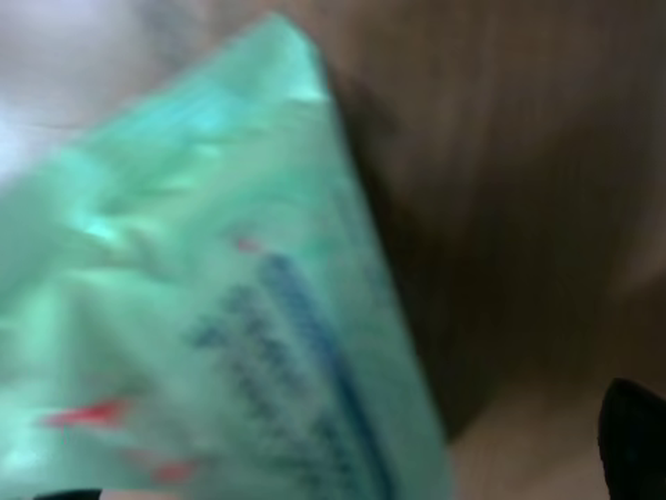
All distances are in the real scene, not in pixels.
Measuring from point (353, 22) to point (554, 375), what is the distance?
0.103 metres

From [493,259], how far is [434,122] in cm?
3.6

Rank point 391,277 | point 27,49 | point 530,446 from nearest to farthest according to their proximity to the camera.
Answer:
point 27,49 → point 391,277 → point 530,446

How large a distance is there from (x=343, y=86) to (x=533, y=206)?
5.0cm

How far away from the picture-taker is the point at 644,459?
7.7 centimetres

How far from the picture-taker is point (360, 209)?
0.095 m

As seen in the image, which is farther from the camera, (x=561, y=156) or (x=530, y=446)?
(x=530, y=446)

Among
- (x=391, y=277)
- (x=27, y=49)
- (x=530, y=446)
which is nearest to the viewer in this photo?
(x=27, y=49)

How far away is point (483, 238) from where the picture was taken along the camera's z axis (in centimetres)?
10.2

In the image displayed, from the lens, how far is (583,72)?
3.49 inches

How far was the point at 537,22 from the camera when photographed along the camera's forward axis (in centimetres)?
8.4

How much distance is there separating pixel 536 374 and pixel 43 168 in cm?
12.6

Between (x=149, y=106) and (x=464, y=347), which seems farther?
(x=464, y=347)

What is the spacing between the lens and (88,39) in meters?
0.077

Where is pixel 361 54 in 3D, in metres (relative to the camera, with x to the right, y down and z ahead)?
(0.005, -0.036, 0.083)

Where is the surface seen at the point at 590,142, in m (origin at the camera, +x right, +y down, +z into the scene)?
(0.055, -0.023, 0.095)

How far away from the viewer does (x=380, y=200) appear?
0.313 feet

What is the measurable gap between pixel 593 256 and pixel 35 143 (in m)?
0.122

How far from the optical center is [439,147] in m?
0.092

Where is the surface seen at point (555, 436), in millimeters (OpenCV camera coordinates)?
(66, 56, 133)

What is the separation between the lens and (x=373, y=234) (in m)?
0.098

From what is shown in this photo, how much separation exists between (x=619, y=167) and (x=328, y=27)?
70mm
